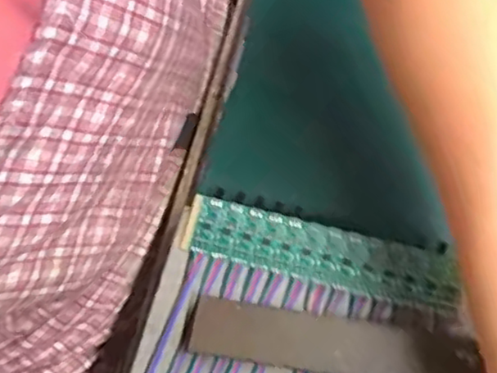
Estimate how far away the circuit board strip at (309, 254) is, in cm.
36.6
